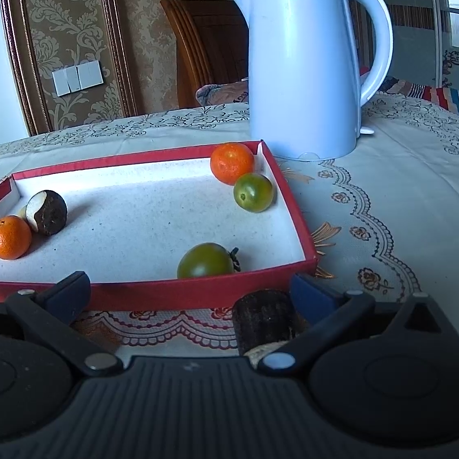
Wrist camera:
Question: width of the green tomato @ (253,192)? Use metres. Return JSON.
Answer: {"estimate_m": 0.035}

Question: Guess how far the green tomato @ (253,192) is from the lens. Use metres. Return JSON.
Answer: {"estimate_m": 0.244}

